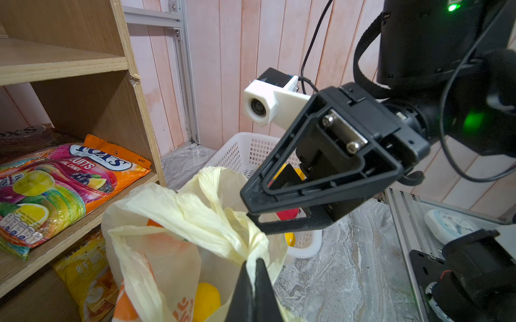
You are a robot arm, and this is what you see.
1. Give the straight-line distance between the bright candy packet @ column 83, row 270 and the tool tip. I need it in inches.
13.9
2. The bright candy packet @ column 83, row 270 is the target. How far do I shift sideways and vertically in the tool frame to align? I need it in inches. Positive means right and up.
-10.7, -7.2
